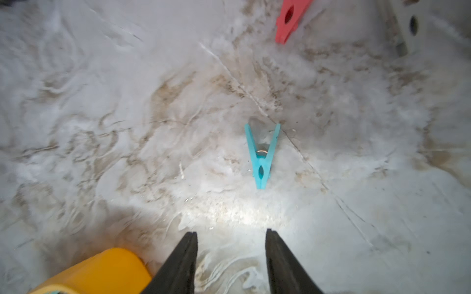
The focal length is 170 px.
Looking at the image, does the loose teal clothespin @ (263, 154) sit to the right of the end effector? Yes.
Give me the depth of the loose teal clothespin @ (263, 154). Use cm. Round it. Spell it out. Fifteen centimetres.
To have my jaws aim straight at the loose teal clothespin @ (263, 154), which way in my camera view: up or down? Up.
